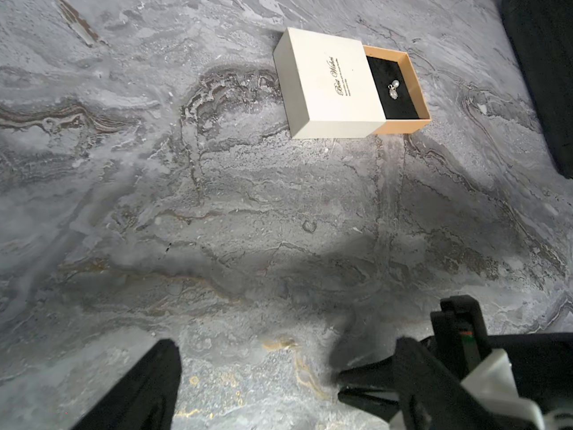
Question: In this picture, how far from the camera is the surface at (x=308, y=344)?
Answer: Close to 0.243 m.

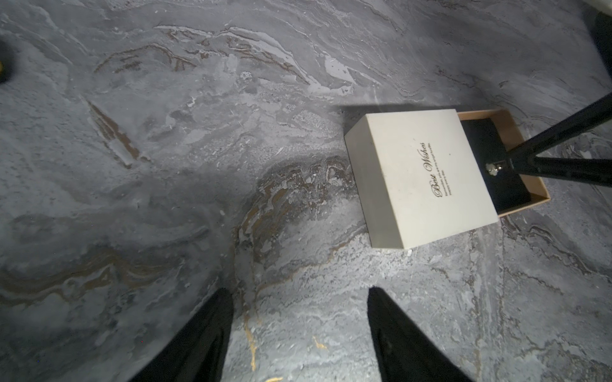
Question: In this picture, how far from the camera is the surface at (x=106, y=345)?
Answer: Close to 0.114 m.

